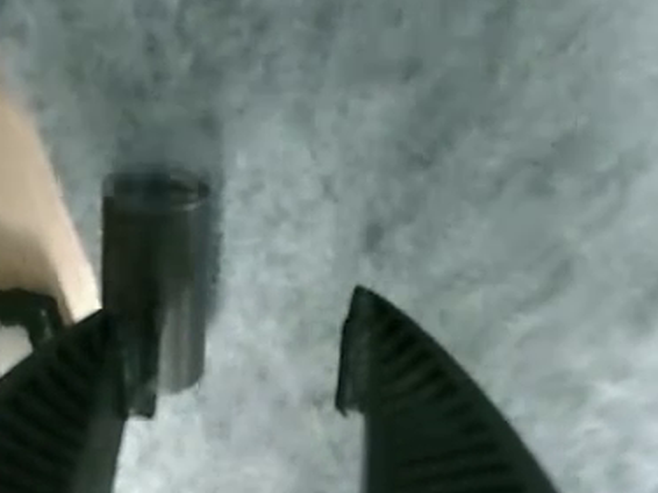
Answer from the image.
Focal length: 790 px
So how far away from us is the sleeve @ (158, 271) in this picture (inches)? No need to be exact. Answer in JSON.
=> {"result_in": 5}
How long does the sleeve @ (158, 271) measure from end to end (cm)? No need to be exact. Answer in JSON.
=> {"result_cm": 4}
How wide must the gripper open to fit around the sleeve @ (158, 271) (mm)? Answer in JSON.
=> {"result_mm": 19}
